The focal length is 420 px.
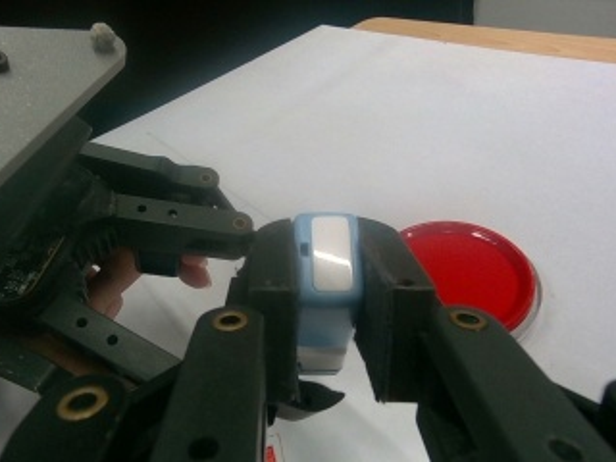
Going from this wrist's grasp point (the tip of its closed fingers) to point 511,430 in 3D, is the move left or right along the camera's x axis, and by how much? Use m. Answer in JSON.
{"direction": "right", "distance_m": 0.021}

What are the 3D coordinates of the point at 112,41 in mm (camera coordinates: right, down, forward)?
(-46, -45, 95)

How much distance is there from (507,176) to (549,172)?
2.5cm

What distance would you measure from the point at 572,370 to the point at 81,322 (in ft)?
0.61

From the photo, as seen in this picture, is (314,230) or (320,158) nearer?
(314,230)

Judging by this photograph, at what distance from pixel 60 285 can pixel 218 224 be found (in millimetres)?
52

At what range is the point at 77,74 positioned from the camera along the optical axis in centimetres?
8.9

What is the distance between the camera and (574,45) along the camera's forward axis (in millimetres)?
427

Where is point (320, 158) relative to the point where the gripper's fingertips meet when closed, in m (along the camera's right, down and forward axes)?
(0.007, -0.064, 0.220)

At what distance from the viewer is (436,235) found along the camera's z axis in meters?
0.23

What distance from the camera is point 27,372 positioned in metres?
0.10

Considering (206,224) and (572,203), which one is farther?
(572,203)

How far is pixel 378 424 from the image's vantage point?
0.575 feet

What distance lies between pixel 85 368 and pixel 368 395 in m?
0.12

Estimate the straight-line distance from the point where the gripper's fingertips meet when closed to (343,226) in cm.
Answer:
1.9

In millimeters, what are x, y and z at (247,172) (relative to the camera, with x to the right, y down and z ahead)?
(-50, -48, 340)

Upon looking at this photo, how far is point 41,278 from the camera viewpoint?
0.364 ft

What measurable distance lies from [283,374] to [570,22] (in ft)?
5.76

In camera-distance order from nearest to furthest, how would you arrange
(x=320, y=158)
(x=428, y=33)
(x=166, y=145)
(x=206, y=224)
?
(x=206, y=224)
(x=320, y=158)
(x=166, y=145)
(x=428, y=33)

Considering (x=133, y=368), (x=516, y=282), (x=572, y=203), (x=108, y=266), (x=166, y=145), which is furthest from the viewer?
(x=166, y=145)

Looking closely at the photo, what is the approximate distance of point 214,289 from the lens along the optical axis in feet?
0.82

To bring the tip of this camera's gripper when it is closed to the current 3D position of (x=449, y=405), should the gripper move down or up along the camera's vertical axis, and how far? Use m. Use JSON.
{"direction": "down", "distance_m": 0.021}

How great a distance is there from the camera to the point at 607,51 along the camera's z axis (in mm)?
406

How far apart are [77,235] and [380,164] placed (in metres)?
0.23

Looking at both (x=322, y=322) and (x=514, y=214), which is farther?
(x=514, y=214)

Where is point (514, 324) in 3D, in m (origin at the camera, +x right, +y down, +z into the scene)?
(0.088, 0.040, 0.182)

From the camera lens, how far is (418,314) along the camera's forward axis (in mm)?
76
